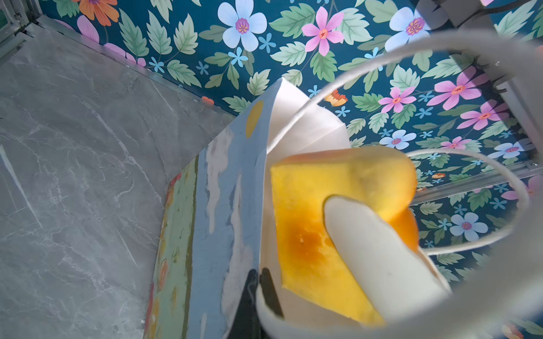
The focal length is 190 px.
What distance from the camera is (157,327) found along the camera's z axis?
21.5 centimetres

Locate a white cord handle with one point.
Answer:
(367, 70)

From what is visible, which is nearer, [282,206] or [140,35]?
[282,206]

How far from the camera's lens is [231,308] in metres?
0.10

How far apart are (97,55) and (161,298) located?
16.92 inches

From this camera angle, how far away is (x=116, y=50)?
0.40 m

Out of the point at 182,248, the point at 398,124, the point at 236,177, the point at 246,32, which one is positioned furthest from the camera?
the point at 398,124

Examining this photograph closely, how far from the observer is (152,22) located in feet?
1.16

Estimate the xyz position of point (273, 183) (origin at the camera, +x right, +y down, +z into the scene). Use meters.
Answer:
(0.009, 0.008, 0.128)

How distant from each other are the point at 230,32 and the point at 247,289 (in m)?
0.41

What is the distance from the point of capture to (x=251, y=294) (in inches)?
2.94

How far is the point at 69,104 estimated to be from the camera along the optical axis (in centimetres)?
31.3

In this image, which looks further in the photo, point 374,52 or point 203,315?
point 374,52

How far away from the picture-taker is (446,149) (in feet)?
1.72

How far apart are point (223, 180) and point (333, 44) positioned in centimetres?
35.2

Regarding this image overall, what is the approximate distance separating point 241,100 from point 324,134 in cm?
31.9

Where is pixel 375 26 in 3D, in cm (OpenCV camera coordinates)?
(20.0, -23.7, 32.8)

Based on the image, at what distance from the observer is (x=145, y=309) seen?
26.9 cm
